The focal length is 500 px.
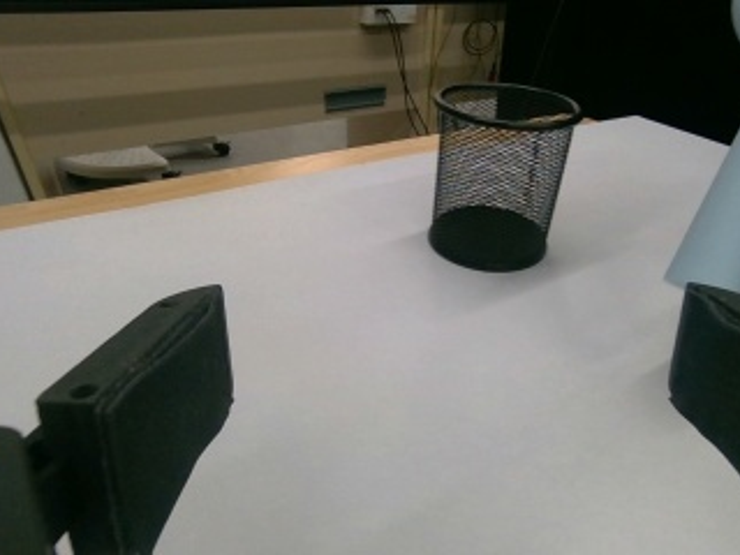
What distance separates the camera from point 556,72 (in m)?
1.417

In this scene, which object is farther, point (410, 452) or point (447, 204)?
point (447, 204)

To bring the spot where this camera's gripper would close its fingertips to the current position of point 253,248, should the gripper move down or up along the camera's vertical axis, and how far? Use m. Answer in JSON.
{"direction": "up", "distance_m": 0.027}

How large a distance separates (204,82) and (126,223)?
3.648ft

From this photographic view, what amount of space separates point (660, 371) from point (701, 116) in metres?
0.983

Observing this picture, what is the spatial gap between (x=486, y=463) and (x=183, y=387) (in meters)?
0.155

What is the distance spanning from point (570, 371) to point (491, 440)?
0.207 feet

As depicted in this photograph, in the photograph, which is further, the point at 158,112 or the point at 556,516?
the point at 158,112

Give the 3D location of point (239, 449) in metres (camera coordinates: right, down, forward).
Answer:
(-0.053, 0.070, 0.208)

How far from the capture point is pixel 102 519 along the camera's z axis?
0.205 ft

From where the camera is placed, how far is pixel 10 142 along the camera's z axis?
3.906 ft

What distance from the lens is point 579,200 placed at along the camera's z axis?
0.413m

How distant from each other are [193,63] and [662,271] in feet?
4.234

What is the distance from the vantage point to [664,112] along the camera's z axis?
1.075m

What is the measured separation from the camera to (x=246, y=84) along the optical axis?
139.3 centimetres

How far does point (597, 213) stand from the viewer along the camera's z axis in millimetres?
392

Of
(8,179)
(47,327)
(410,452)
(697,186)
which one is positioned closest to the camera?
(410,452)

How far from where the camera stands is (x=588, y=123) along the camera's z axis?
589 millimetres

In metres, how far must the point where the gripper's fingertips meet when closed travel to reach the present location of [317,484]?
0.115

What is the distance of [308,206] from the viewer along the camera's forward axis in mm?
397

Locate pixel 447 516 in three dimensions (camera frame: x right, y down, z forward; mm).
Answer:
(29, 88, 182)

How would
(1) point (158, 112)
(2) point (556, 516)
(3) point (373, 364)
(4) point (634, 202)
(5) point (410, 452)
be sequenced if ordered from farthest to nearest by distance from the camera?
1. (1) point (158, 112)
2. (4) point (634, 202)
3. (3) point (373, 364)
4. (5) point (410, 452)
5. (2) point (556, 516)

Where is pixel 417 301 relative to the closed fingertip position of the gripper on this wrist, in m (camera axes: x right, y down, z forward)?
(0.012, 0.007, 0.181)

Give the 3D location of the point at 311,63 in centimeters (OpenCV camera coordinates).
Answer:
(-16.6, -60.9, 143.5)

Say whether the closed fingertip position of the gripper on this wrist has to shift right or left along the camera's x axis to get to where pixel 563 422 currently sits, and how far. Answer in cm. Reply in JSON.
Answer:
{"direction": "right", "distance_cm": 7.0}

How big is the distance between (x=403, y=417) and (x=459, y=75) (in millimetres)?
1632

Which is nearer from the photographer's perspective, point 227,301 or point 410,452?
point 410,452
